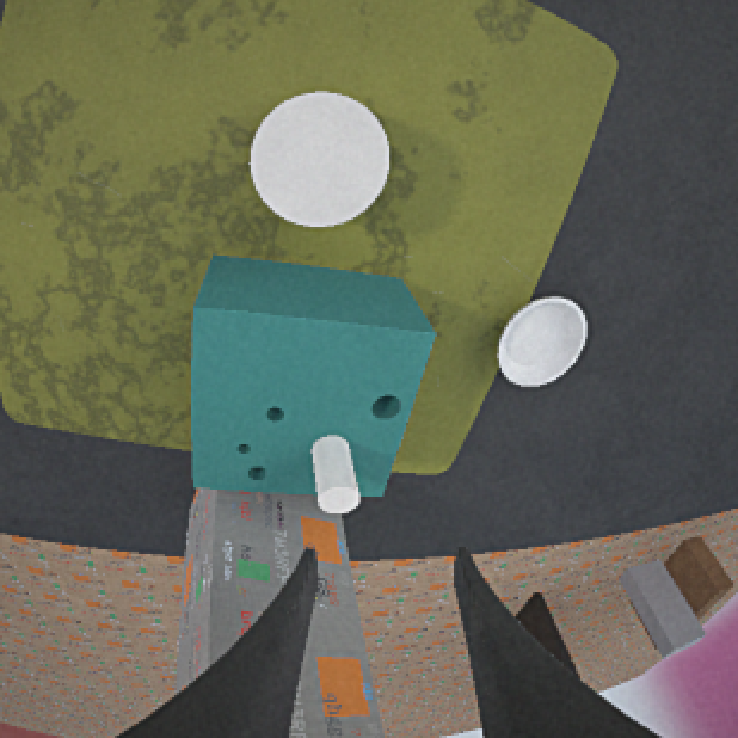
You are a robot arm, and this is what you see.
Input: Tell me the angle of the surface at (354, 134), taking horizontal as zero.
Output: 0 deg
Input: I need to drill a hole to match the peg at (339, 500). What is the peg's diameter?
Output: 1.8 centimetres
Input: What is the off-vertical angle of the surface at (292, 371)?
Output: 90 deg
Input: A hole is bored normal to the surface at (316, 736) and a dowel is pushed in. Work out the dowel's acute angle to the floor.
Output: 0 deg
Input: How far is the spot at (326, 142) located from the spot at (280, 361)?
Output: 9.0 centimetres
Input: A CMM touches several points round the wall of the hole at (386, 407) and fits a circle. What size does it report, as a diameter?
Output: 1.4 centimetres
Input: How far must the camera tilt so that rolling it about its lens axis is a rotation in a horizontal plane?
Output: 34 deg
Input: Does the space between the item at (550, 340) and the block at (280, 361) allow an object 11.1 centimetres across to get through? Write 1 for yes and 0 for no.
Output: 0
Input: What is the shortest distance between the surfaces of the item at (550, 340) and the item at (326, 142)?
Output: 11.8 centimetres
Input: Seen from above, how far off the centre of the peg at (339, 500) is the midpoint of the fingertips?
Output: 2.1 centimetres
